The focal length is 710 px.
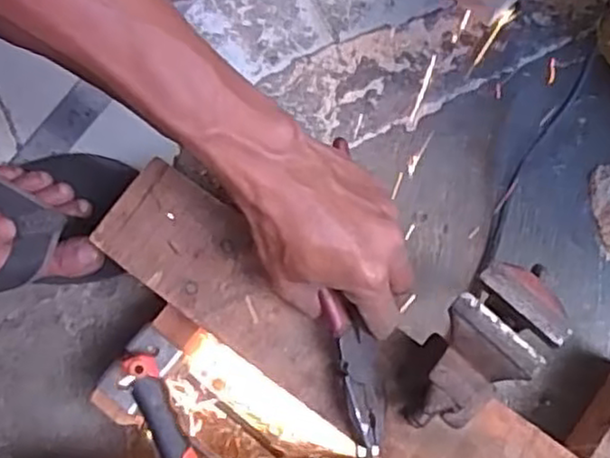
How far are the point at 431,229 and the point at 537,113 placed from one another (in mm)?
152

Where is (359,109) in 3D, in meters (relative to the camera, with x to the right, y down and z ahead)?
(0.050, -0.109, 0.648)

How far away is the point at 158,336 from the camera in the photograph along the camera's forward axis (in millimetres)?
521

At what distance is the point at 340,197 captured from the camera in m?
0.41

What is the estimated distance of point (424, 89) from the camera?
0.65 m

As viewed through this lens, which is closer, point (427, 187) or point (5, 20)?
point (5, 20)

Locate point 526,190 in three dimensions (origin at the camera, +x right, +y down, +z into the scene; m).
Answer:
(0.197, -0.034, 0.625)

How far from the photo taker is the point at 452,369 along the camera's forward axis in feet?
1.37

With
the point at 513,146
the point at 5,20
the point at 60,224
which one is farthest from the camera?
the point at 513,146

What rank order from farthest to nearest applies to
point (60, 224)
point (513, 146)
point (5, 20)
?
point (513, 146) → point (60, 224) → point (5, 20)

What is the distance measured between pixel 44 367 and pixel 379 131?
1.158ft

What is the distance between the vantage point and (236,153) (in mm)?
398

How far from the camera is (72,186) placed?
61.0cm

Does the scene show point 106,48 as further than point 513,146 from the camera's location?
No

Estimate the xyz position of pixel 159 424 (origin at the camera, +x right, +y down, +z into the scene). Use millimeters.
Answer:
(-100, 135, 493)

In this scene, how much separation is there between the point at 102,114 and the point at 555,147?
0.41 m

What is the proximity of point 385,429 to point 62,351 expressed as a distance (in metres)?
0.29

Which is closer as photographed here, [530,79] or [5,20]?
[5,20]

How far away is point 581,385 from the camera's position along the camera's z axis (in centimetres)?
57.4

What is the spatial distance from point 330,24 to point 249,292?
0.954 feet

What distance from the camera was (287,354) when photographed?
0.48 meters

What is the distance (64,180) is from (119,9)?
281 millimetres

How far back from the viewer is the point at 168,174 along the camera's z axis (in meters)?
0.53
